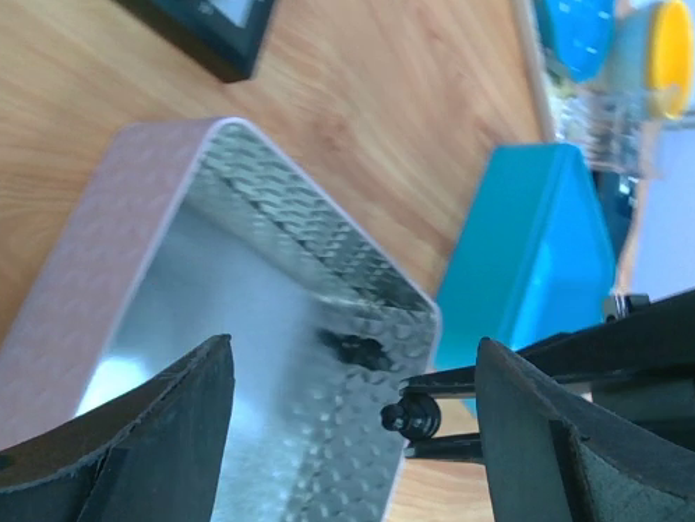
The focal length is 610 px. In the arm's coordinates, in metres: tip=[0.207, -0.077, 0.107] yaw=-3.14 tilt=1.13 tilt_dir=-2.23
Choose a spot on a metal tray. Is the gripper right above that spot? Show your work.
Metal tray: at (210, 246)
Where the gripper would land: (113, 301)
Offset right in the image ≈ 0.042 m
Offset up in the image ≈ 0.019 m
Image right, in the arm's axes = (cos(yaw), sin(yaw)) = (cos(-3.14), sin(-3.14)) = (-1.000, -0.002)
Image up, in the arm's axes = (-sin(yaw), cos(yaw)) = (0.002, -1.000)
Move = offset right × image right + offset up × image up = 0.042 × (-1.000, -0.002) + 0.019 × (0.002, -1.000) = (-0.042, -0.019) m
New position = tip + move = (0.207, -0.077) + (-0.042, -0.019) = (0.165, -0.096) m
Distance to move = √((-0.042)² + (-0.019)²) = 0.046 m
Lined up (within 0.02 m)? 0.046 ≥ 0.02, so no
